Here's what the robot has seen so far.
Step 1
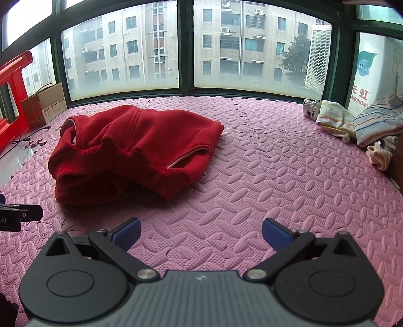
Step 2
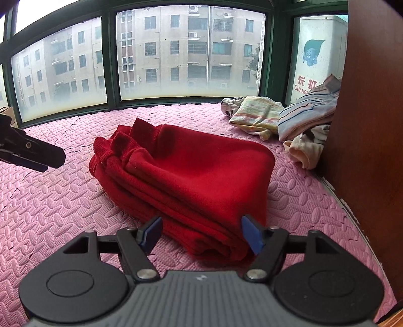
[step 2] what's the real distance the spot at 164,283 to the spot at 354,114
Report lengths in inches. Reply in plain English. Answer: Straight-line distance, the spot at 164,283 to the spot at 354,114: 12.5 in.
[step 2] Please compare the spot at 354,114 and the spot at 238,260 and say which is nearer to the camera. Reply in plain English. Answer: Between the spot at 354,114 and the spot at 238,260, the one that comes first in depth is the spot at 238,260.
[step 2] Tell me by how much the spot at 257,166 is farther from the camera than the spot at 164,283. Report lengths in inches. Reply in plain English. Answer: The extra depth of the spot at 257,166 over the spot at 164,283 is 6.6 in.
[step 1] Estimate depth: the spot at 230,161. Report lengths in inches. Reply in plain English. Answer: The range from the camera to the spot at 230,161 is 12.3 in.
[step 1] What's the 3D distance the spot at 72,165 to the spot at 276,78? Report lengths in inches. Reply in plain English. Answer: The 3D distance between the spot at 72,165 and the spot at 276,78 comes to 29.2 in.
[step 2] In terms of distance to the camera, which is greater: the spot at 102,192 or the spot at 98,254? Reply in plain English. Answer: Of the spot at 102,192 and the spot at 98,254, the more remote from the camera is the spot at 102,192.
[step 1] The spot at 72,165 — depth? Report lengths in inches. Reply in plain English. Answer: Measured from the camera, the spot at 72,165 is 6.9 in away.
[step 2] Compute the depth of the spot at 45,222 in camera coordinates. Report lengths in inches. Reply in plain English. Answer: The range from the camera to the spot at 45,222 is 8.0 in.
